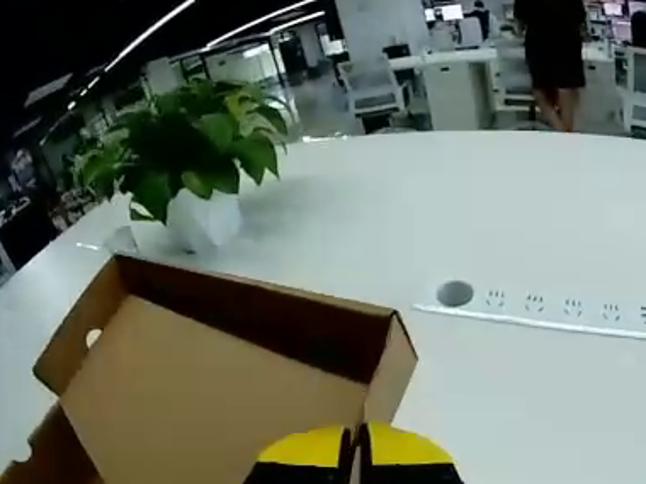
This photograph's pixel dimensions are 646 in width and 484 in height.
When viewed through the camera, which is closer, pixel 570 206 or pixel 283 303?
pixel 283 303

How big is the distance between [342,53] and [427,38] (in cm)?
137.5

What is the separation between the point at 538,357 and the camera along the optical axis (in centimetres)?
27.1

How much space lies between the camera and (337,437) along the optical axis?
0.097 metres

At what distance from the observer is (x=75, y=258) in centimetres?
92.9

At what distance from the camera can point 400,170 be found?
2.363ft

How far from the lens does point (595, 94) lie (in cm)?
191.3

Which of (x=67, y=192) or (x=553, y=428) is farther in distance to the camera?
(x=67, y=192)

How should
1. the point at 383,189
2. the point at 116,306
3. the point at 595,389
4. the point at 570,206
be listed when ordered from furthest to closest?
the point at 383,189
the point at 570,206
the point at 116,306
the point at 595,389

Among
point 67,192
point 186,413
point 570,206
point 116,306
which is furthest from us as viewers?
point 67,192

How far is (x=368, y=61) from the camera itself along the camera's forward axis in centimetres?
287.9

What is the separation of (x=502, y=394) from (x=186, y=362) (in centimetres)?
25.0

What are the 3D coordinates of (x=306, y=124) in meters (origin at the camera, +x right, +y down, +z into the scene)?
(-0.231, -1.578, 4.675)

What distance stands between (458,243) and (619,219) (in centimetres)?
25.1

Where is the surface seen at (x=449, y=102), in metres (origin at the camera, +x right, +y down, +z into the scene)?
(1.046, -1.190, 2.748)

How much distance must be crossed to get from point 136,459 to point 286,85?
5.876 meters

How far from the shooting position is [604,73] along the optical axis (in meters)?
1.826

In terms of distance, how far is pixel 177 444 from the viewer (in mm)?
182

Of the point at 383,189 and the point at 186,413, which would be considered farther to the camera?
the point at 383,189

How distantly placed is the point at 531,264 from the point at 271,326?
32.3cm

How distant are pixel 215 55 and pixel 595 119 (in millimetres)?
5412

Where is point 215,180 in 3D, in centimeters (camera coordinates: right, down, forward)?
(-16.6, -9.4, 53.1)

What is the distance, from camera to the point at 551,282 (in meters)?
0.338
